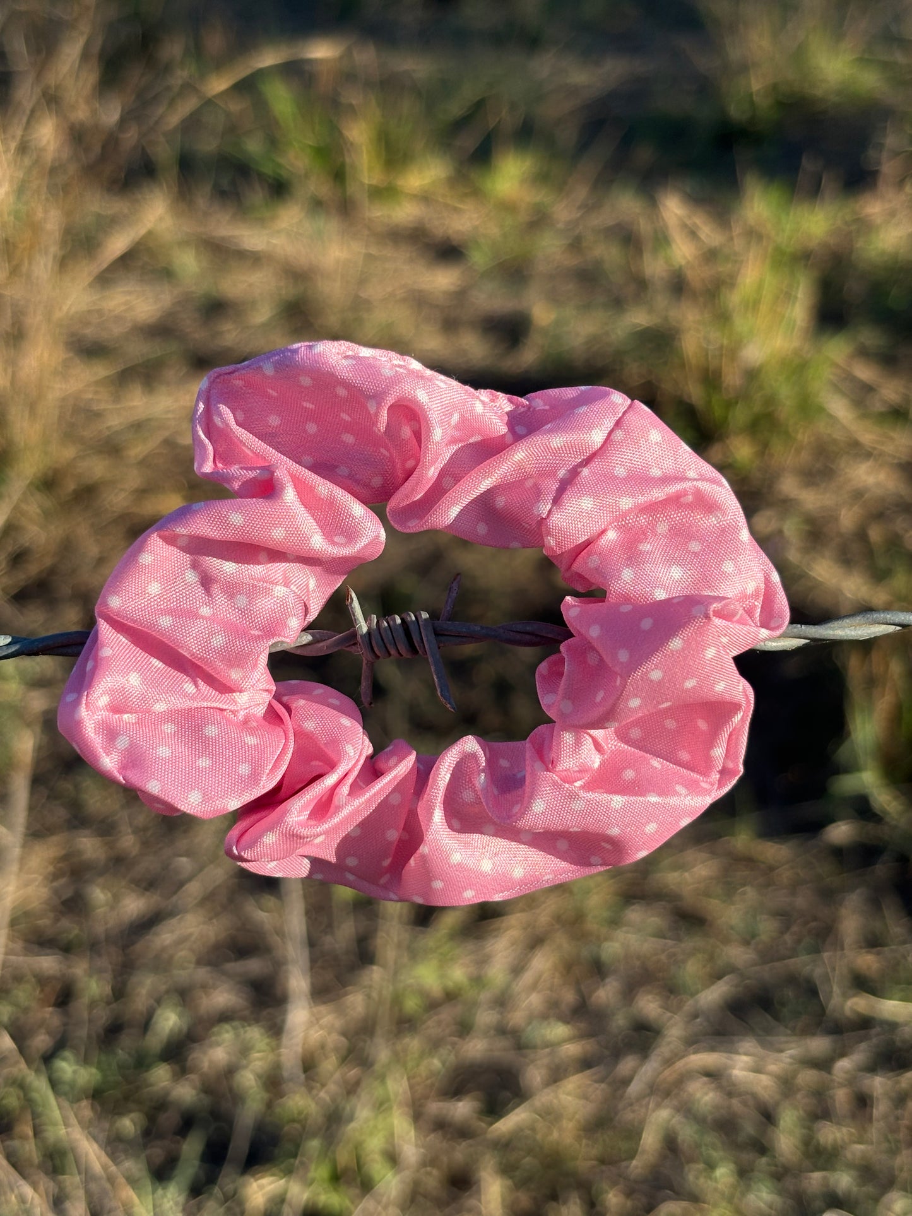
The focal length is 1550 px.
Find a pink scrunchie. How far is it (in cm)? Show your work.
Location: (473, 488)
Endpoints: (89, 638), (784, 624)
Size in the image = sqrt((784 - 89)**2 + (638 - 624)**2) = 695 px
Actual size ~ 10.8 cm
Depth = focal length * actual size / size in the image = 1550 * 10.8 / 695 = 24.1 cm
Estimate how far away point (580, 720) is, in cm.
24.0
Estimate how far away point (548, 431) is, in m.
0.241
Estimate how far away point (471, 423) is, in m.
0.244
